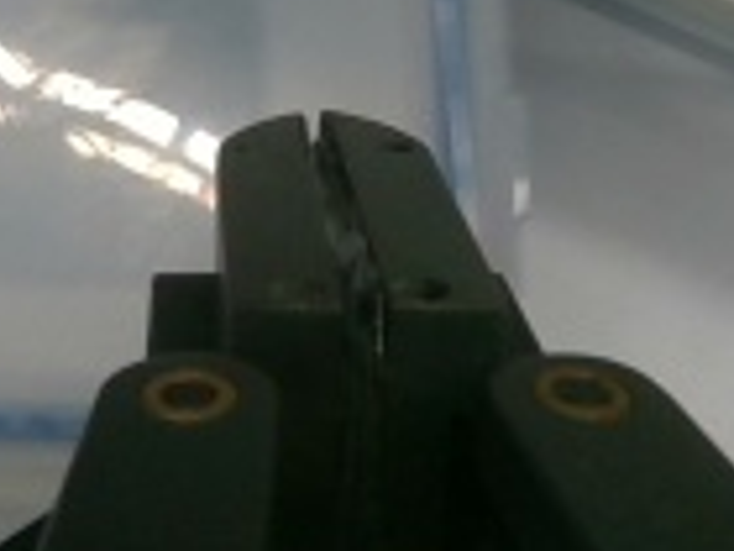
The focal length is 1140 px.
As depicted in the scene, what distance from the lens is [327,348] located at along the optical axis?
0.082 m

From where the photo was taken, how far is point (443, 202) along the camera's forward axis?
0.325 feet

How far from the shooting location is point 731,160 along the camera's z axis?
0.222m

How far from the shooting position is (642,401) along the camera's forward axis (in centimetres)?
7.8

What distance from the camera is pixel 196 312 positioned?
0.306 ft

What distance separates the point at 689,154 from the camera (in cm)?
22.2

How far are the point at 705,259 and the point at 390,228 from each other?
138mm

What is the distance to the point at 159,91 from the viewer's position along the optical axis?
0.637ft

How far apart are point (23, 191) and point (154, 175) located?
23 mm

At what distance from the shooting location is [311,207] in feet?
0.321

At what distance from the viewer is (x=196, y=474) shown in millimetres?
67

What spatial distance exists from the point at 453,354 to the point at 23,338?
124 mm

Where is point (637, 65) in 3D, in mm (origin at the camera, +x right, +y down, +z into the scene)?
(51, -41, 225)

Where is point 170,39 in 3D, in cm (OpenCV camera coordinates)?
(-3.5, -4.1, 19.5)

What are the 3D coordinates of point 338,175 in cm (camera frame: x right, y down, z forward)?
(-0.3, -1.0, 11.4)

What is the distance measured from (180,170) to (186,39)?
2.4cm
